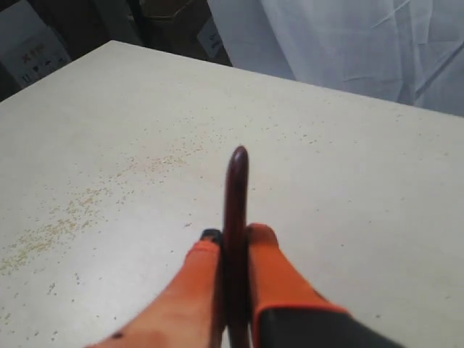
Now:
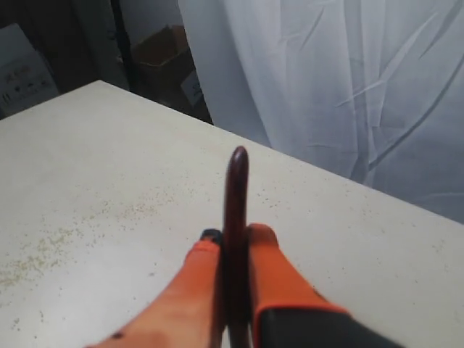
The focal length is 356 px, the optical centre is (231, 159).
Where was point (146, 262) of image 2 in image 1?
[180, 214]
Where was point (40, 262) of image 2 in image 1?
[71, 225]
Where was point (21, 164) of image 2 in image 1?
[42, 131]
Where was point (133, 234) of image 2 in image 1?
[163, 187]
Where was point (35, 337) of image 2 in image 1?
[72, 299]
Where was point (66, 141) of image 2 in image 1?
[84, 104]
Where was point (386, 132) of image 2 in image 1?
[436, 47]
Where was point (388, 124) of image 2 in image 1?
[438, 37]
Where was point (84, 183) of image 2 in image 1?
[107, 142]
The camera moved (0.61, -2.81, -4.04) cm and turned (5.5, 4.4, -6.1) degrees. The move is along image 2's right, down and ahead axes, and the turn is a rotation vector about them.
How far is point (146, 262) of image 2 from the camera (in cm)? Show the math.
Match in image 1: (180, 214)
Lens distortion: small
Corrected for the turn = (180, 214) rotated by (-5.5, -4.4, 6.1) degrees = (143, 243)
Disparity in y = 243 − 262 = -19 px
Pixels from centre = 243 − 159 = 84 px
Depth = (focal length × move down − pixels from centre × move ahead) / disparity = (356 × (-2.81) − 84 × (-4.04)) / (-19) = (-1000.36 − (-339.36)) / (-19) = -661 / (-19) = 34.8 cm
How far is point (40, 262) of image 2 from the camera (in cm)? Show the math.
Match in image 1: (71, 225)
Lens distortion: small
Corrected for the turn = (71, 225) rotated by (-5.5, -4.4, 6.1) degrees = (25, 244)
Disparity in y = 244 − 262 = -18 px
Pixels from centre = 244 − 159 = 85 px
Depth = (focal length × move down − pixels from centre × move ahead) / disparity = (356 × (-2.81) − 85 × (-4.04)) / (-18) = (-1000.36 − (-343.4)) / (-18) = -656.96 / (-18) = 36.5 cm
